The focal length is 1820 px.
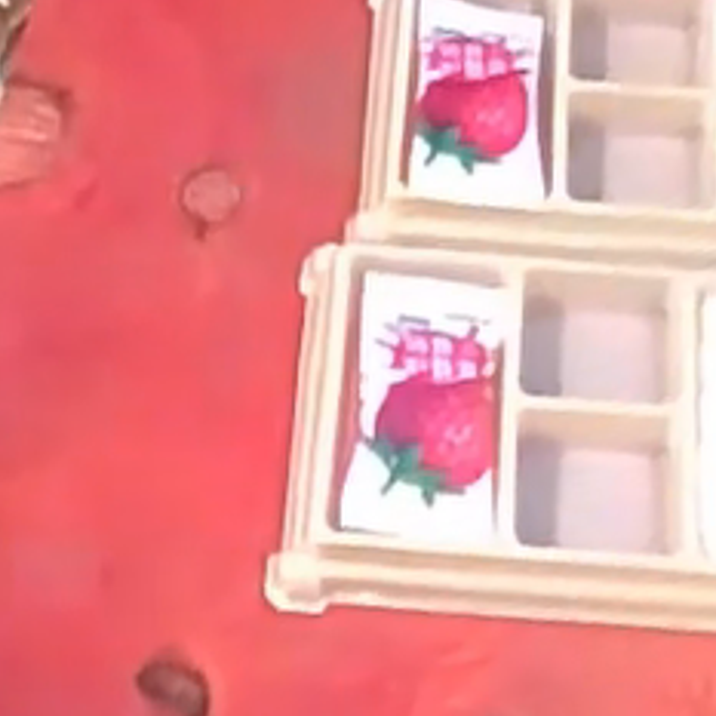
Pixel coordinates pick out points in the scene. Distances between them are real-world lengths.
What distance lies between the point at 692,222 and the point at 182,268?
0.104 metres

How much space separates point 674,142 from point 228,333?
4.21 inches

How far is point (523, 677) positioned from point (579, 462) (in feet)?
0.156

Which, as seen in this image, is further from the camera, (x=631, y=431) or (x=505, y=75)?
(x=505, y=75)

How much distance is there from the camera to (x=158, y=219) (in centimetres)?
38.2

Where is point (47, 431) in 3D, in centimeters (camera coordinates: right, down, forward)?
(-6.0, 1.4, 35.6)

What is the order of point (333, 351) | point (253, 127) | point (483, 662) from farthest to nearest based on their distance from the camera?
1. point (253, 127)
2. point (333, 351)
3. point (483, 662)

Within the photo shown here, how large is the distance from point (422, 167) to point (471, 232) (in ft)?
0.062

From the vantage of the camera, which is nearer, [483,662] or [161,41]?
[483,662]

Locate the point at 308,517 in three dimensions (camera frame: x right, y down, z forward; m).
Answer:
(-0.009, 0.029, 0.331)

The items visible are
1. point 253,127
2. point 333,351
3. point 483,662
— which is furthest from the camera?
point 253,127

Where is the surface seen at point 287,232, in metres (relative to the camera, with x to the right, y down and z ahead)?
(-0.015, -0.026, 0.382)

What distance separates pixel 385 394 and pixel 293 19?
10.9 centimetres

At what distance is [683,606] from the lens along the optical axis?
32.7cm

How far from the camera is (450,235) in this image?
14.57 inches

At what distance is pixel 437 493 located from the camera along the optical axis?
1.106 ft

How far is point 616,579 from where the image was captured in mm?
326

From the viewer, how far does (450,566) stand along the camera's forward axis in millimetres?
327

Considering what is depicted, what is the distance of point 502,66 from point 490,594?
0.127m

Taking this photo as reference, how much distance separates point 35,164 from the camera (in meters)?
0.394

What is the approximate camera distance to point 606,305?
368 mm

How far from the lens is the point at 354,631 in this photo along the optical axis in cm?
33.0
